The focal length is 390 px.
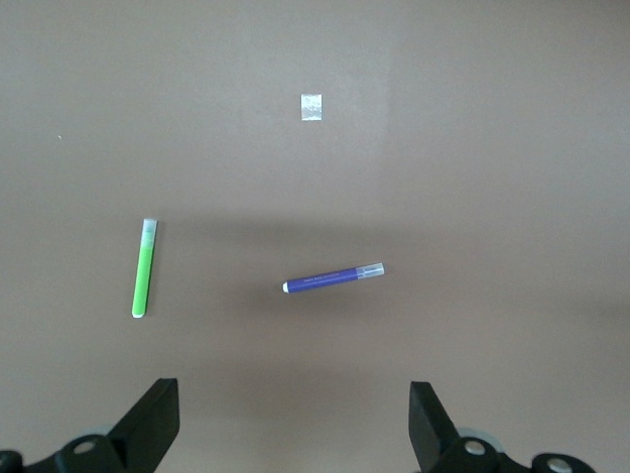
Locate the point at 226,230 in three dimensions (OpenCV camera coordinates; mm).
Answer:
(-114, -8, 504)

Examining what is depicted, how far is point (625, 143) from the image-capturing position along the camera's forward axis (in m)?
0.483

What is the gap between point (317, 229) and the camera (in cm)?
50.4

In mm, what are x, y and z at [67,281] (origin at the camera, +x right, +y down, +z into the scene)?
(-328, 60, 517)

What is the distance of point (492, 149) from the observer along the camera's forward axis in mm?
485

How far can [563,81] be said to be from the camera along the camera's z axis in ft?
1.538

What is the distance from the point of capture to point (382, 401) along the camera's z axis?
55.4cm

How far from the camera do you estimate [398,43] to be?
461mm

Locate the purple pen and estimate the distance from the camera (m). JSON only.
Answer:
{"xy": [333, 277], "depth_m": 0.511}

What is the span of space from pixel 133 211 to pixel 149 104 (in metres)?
0.134

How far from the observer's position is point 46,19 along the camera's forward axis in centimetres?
45.5

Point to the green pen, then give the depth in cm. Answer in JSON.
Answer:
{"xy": [144, 268], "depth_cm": 51.0}

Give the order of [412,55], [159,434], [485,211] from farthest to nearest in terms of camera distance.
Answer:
[485,211] → [412,55] → [159,434]

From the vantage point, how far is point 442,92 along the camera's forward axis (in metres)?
0.472

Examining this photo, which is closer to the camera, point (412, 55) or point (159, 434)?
point (159, 434)

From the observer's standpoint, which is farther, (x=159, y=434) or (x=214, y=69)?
(x=214, y=69)

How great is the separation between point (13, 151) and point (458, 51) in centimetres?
55.4

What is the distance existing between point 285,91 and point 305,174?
4.03 inches

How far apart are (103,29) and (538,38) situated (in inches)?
20.17
